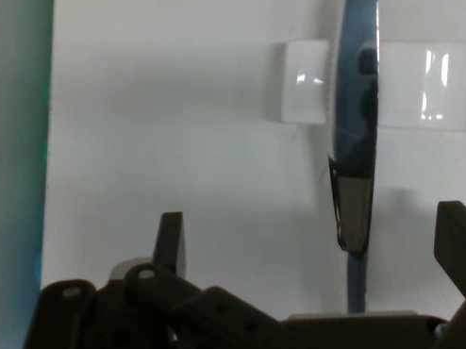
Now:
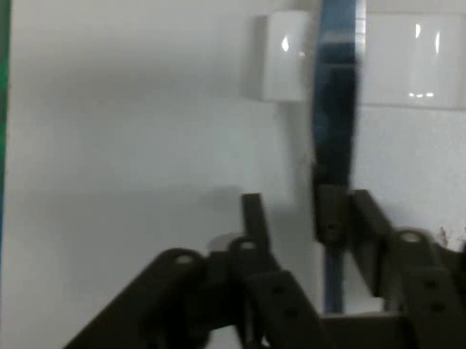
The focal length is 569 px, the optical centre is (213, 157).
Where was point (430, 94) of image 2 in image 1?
[441, 116]
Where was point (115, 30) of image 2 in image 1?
[145, 57]
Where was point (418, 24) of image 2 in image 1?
[429, 51]
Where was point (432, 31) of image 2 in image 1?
[443, 58]
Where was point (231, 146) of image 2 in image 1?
[253, 165]
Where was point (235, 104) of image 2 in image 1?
[257, 125]
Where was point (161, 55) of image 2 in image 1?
[187, 80]
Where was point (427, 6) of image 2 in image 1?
[439, 33]
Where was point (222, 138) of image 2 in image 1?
[244, 157]
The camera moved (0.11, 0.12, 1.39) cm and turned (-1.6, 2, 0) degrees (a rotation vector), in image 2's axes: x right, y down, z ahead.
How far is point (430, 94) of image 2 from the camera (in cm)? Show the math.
In image 1: (441, 116)
Lens distortion: small
Corrected for the turn = (441, 116) rotated by (1.6, -2, 0) degrees = (419, 101)
Parallax in x = 419 - 430 = -11 px
Pixels from centre = 419 - 213 = 206 px
Depth = (focal length * move right - pixels from centre * move ahead) / parallax = (569 * 0.11 - 206 * 1.39) / (-11) = (62.59 - 286.34) / (-11) = -223.75 / (-11) = 20.3 cm
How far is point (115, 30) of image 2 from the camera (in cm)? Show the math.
In image 1: (145, 57)
Lens distortion: small
Corrected for the turn = (145, 57) rotated by (1.6, -2, 0) degrees = (124, 40)
Parallax in y = 40 - 30 = 10 px
Pixels from centre = 40 - 157 = -117 px
Depth = (focal length * move down - pixels from centre * move ahead) / parallax = (569 * 0.12 - (-117) * 1.39) / 10 = (68.28 - (-162.63)) / 10 = 230.91 / 10 = 23.1 cm
